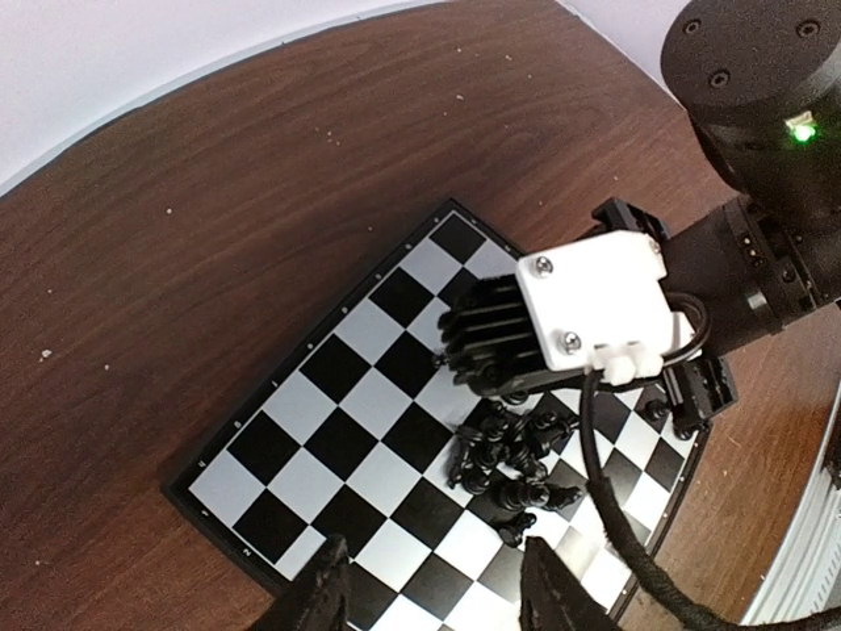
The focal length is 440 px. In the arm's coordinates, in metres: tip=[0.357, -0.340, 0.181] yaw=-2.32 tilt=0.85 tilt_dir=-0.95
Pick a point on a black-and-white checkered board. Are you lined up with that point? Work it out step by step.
Black-and-white checkered board: at (339, 446)
Spot straight below the gripper: (376, 527)
Error right in the picture ≈ -0.023 m
Error up in the picture ≈ 0.045 m
Picture right, in the arm's axes = (cos(yaw), sin(yaw)) = (cos(-2.32), sin(-2.32)) = (-0.681, -0.732)
Picture up, in the arm's axes = (-sin(yaw), cos(yaw)) = (0.732, -0.681)
Move = error right × picture right + error up × picture up = -0.023 × (-0.681, -0.732) + 0.045 × (0.732, -0.681) = (0.049, -0.014) m
Goal = tip + move = (0.357, -0.340) + (0.049, -0.014) = (0.406, -0.354) m
Distance to move = √(0.049² + (-0.014)²) = 0.051 m
Lined up (within 0.02 m)? 0.051 ≥ 0.02, so no
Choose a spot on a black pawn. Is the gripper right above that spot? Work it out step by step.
Black pawn: at (513, 533)
Spot straight below the gripper: (376, 527)
Error right in the picture ≈ 0.077 m
Error up in the picture ≈ -0.003 m
Picture right, in the arm's axes = (cos(yaw), sin(yaw)) = (cos(-2.32), sin(-2.32)) = (-0.681, -0.732)
Picture up, in the arm's axes = (-sin(yaw), cos(yaw)) = (0.732, -0.681)
Move = error right × picture right + error up × picture up = 0.077 × (-0.681, -0.732) + (-0.003) × (0.732, -0.681) = (-0.055, -0.054) m
Goal = tip + move = (0.357, -0.340) + (-0.055, -0.054) = (0.302, -0.394) m
Distance to move = √((-0.055)² + (-0.054)²) = 0.077 m
Lined up (within 0.02 m)? 0.077 ≥ 0.02, so no
